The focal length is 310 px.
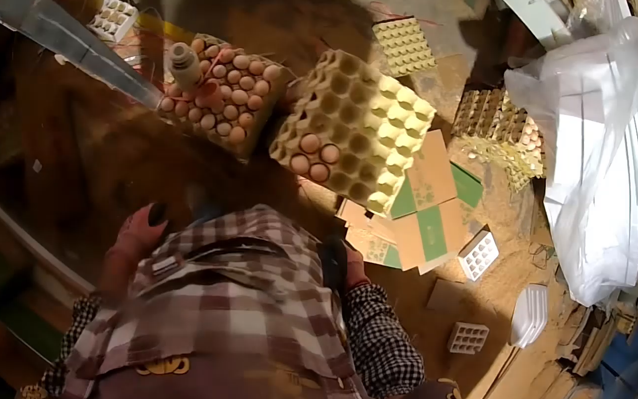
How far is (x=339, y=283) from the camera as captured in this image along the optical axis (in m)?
0.507

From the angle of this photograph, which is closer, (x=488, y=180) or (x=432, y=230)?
(x=432, y=230)

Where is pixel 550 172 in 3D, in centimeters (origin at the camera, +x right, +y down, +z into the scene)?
(94.2, -11.5, 96.8)

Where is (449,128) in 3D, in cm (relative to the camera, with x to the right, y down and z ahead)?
(67.1, -36.5, 142.6)

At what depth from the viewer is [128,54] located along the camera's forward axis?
101.4 cm

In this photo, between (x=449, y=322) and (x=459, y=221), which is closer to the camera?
(x=459, y=221)

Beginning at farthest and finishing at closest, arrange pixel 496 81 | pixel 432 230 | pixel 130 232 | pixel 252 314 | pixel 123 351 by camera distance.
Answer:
pixel 496 81
pixel 432 230
pixel 130 232
pixel 252 314
pixel 123 351

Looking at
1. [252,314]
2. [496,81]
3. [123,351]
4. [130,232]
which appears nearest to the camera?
[123,351]

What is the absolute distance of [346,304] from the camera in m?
0.487

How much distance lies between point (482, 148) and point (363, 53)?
2.434 ft

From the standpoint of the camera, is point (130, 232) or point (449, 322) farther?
point (449, 322)

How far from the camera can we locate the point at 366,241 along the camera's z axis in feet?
3.658

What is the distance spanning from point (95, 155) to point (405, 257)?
1298mm

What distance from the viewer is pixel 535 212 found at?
1680 mm

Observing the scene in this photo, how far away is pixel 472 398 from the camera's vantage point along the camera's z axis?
181.2cm

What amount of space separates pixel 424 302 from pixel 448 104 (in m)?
1.055

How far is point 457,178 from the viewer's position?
1.351 meters

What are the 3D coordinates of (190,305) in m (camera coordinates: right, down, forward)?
(-0.105, 0.087, 0.224)

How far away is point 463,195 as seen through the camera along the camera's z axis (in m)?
1.360

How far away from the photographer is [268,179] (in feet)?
3.954

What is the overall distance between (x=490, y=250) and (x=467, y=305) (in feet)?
1.168

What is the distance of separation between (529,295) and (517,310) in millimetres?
147

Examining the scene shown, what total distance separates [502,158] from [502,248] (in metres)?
0.700
